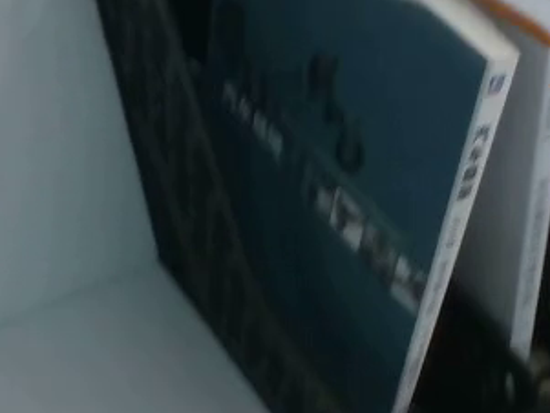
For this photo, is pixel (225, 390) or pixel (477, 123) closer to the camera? pixel (477, 123)
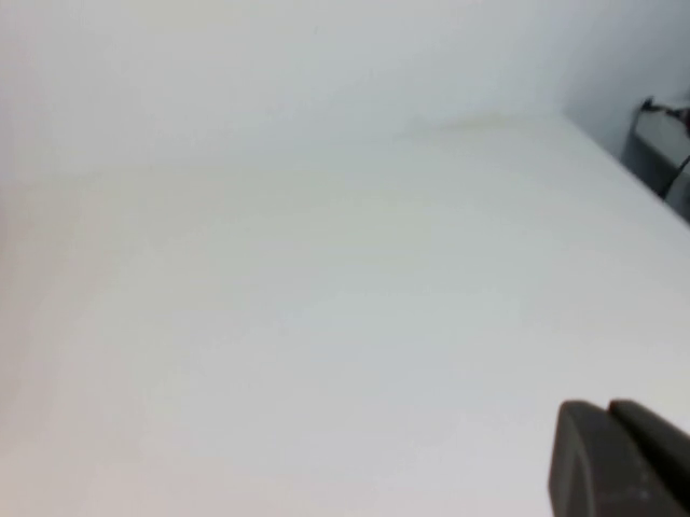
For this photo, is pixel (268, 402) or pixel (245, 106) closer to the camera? pixel (268, 402)
